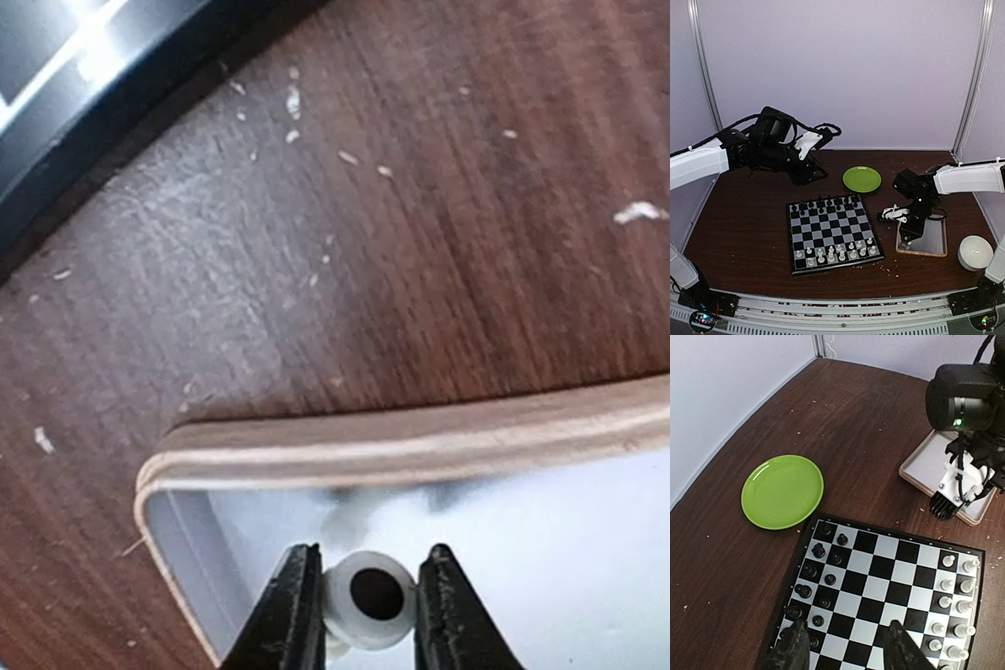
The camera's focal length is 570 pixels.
From the wrist camera view, how far is the small white plastic chessman @ (x=372, y=595) from the fingertips?
0.4 inches

